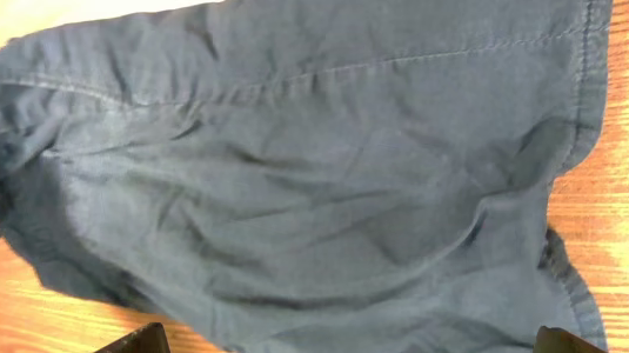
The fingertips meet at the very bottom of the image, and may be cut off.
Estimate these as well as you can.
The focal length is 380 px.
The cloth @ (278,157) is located 0.18 metres from the end effector's fingertips.
